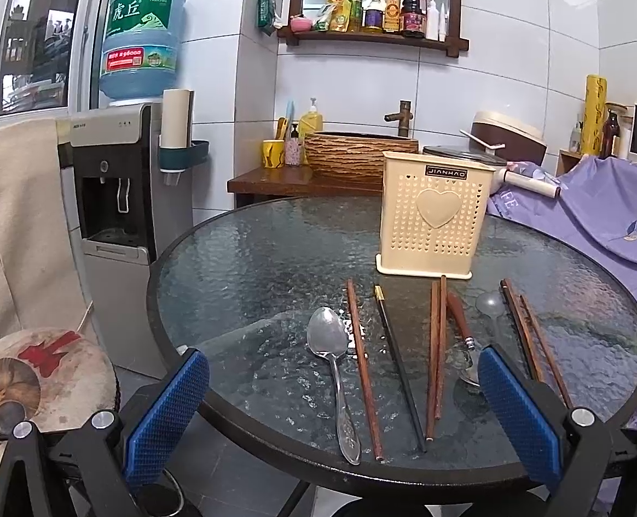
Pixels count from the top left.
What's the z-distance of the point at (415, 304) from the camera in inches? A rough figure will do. 15
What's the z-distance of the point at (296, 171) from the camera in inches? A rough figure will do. 45
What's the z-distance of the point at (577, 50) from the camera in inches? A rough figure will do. 37
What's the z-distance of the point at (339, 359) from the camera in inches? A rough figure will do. 11
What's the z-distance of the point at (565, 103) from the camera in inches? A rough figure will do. 42
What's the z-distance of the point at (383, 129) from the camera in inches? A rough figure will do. 51
